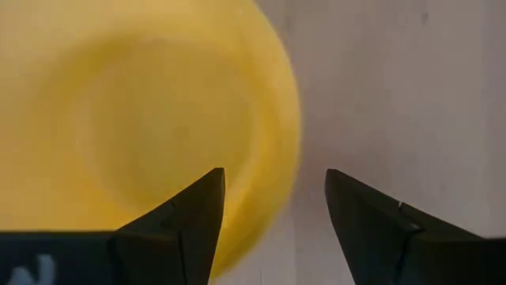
Are the gripper fingertips closer than 2.3 inches to the plain yellow bowl at x=148, y=90?
A) Yes
B) No

B

